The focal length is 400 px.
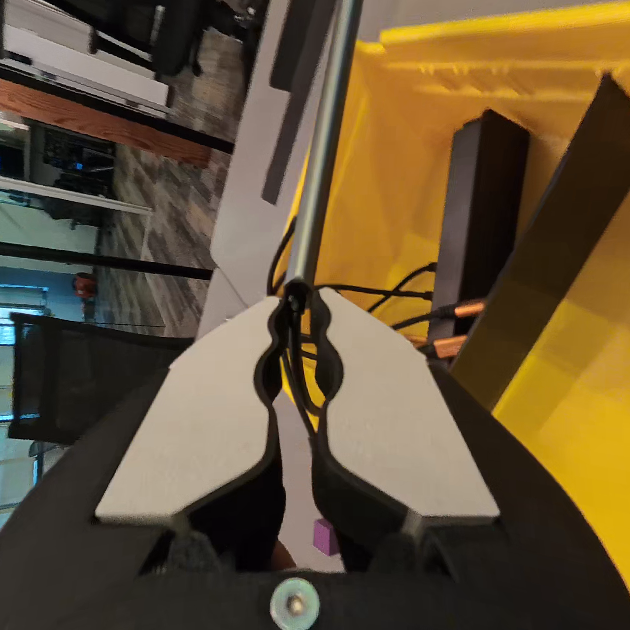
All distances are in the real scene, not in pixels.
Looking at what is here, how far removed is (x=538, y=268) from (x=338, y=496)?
0.170 metres

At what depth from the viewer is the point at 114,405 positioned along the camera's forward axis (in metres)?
1.086

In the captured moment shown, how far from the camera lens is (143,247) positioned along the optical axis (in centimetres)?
428.4

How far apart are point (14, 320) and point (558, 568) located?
3.711ft

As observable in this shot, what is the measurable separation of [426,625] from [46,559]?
5.3 cm

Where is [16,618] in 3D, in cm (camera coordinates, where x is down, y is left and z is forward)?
(3.9, 3.9, 4.8)

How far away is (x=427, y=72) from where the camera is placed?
222 millimetres

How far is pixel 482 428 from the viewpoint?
0.258 ft

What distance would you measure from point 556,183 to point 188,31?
1.706m

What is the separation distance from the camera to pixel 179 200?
323.5 cm

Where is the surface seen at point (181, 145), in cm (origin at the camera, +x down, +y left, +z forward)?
(-108.3, 86.7, 255.5)

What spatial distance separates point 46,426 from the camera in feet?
3.600

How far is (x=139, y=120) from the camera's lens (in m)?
1.747

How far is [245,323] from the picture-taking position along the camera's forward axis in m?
0.108

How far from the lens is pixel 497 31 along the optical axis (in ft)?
0.529

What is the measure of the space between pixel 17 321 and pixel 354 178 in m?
0.979

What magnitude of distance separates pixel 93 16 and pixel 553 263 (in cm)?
219.2

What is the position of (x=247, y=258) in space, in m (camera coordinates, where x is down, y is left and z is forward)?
(-0.079, 0.099, 0.570)
